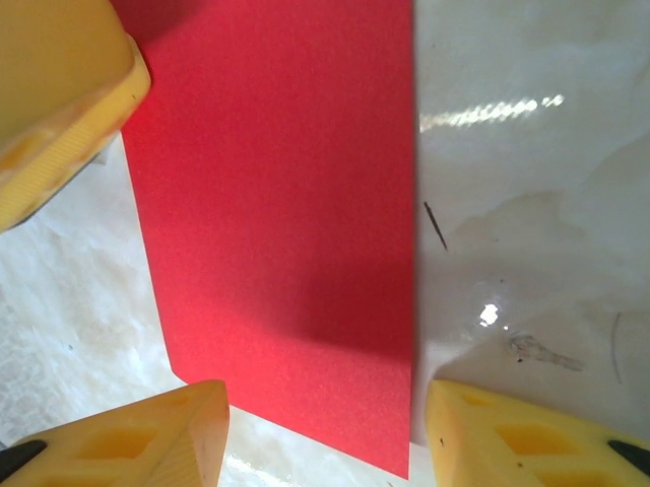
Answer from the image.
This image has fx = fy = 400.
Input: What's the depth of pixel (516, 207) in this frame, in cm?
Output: 6.9 cm.
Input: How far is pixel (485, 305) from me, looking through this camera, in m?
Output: 0.077 m.
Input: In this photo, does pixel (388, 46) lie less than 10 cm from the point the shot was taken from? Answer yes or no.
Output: Yes.
